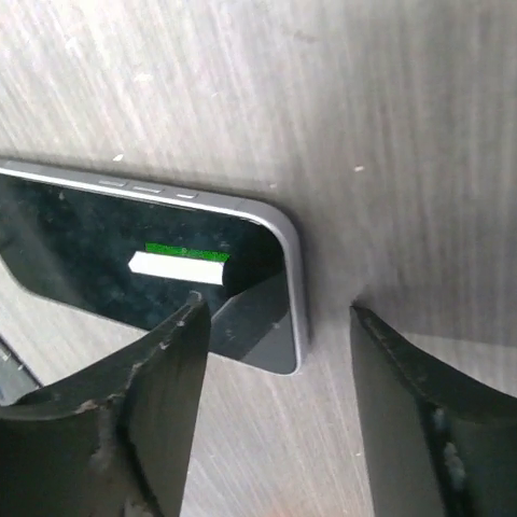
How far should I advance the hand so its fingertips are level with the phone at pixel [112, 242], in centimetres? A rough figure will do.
I'd say 3 cm.
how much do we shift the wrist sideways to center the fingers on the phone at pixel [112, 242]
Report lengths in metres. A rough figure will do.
0.06 m to the left.
